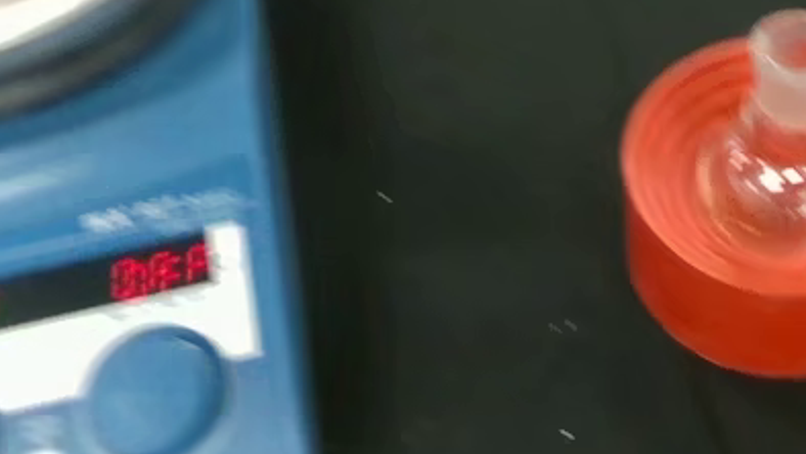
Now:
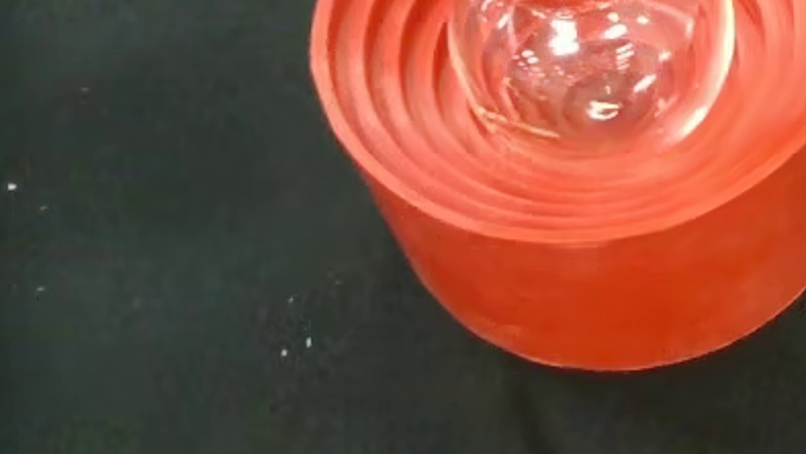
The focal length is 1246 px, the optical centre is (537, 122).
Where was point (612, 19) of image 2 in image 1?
[801, 172]
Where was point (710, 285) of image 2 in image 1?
out of view
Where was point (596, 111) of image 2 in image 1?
[780, 223]
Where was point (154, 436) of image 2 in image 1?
[474, 361]
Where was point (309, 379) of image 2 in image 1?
[571, 345]
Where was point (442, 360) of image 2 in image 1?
[653, 350]
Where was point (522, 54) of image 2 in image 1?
[745, 181]
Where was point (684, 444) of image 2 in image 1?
[795, 424]
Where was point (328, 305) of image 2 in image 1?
[584, 304]
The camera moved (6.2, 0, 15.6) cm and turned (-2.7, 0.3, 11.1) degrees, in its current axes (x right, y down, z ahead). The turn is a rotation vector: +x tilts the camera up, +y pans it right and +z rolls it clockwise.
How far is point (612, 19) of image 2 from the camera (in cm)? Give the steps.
In image 1: (801, 172)
Lens distortion: small
Corrected for the turn = (801, 172) rotated by (2.7, -0.3, -11.1) degrees = (793, 63)
Parallax in x = 793 - 612 = 181 px
Pixels from centre = 793 - 537 = 256 px
Depth = (focal length · move right - pixels from centre · move ahead) / parallax = (1246 · 6.2 - 256 · 15.6) / 181 = (7725.2 - 3993.6) / 181 = 3731.6 / 181 = 20.6 cm
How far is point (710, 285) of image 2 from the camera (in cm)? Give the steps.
In image 1: out of view, so can't triangulate
Depth ≈ 20.2 cm
